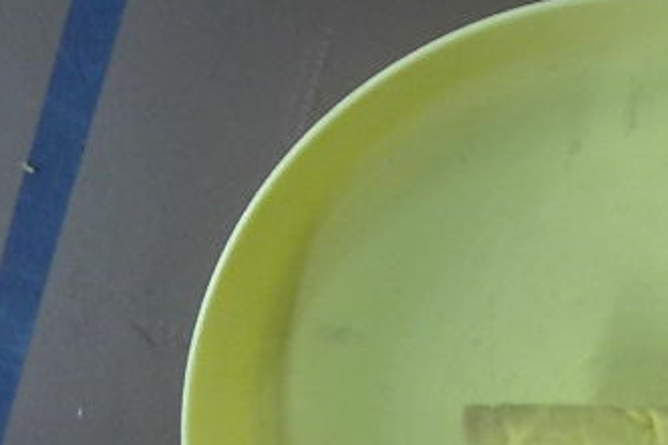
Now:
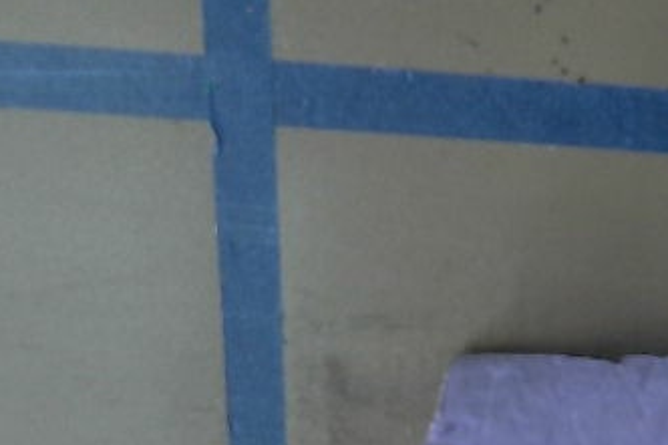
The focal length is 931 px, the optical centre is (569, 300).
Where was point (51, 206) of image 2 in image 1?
out of view
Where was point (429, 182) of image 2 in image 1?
out of view
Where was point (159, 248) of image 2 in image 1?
out of view
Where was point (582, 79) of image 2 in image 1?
out of view
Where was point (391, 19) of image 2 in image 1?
out of view
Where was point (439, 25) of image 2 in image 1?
out of view
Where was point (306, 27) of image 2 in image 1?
out of view
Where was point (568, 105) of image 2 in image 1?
out of view
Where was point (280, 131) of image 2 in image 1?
out of view
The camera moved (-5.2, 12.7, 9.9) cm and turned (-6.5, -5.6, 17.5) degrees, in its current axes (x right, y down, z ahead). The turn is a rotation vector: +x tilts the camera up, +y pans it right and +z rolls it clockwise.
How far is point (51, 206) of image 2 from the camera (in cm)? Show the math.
Match in image 1: out of view, so can't triangulate
Estimated depth ≈ 15.0 cm
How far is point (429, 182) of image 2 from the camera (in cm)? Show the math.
Match in image 1: out of view, so can't triangulate
Estimated depth ≈ 14.8 cm
